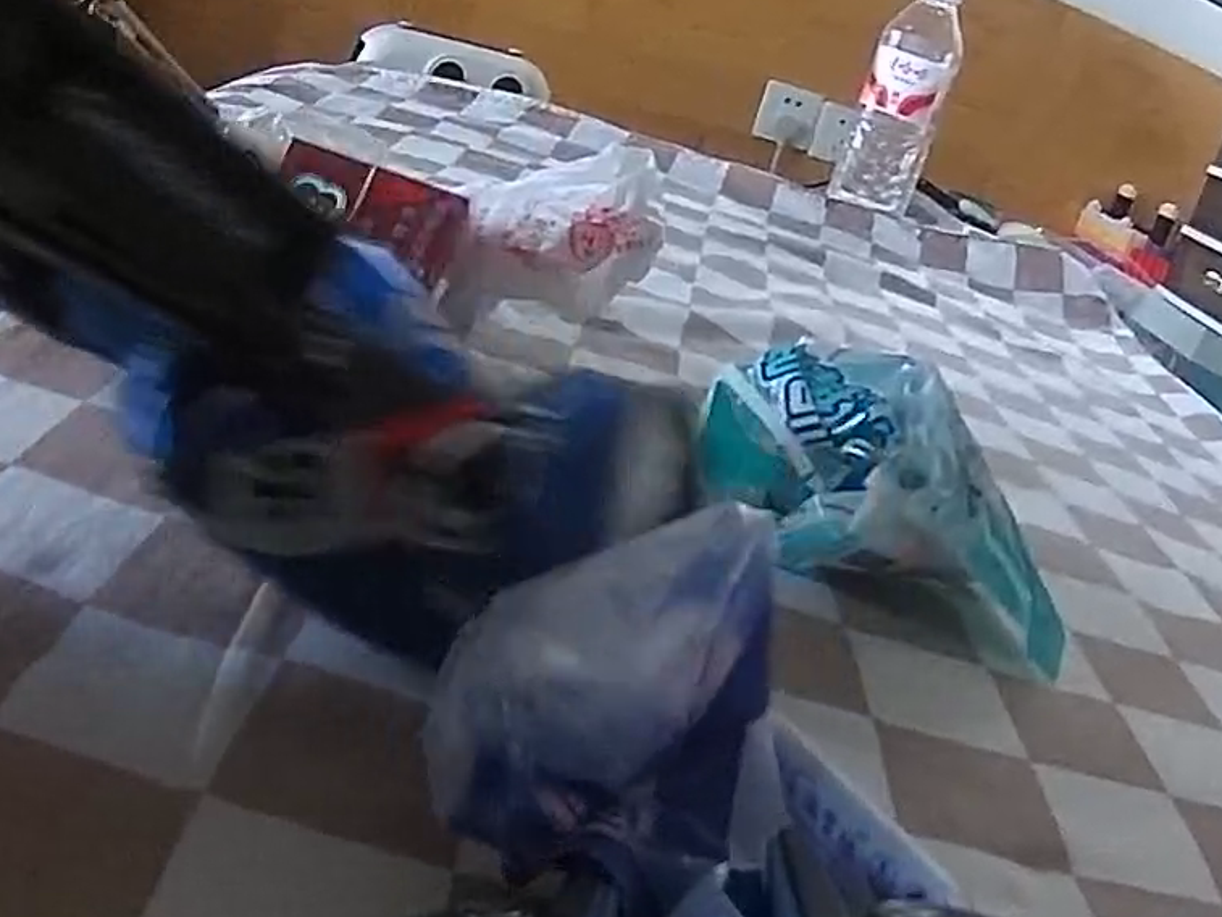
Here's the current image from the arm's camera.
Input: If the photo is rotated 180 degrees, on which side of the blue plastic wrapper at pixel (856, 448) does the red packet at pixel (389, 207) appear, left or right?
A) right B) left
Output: A)
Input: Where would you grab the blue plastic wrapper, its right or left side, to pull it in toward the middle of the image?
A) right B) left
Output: B)
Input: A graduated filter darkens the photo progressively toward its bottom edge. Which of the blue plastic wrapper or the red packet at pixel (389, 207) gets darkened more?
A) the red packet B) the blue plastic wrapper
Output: B)
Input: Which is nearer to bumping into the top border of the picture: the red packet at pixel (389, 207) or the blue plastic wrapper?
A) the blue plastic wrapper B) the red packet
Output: B)
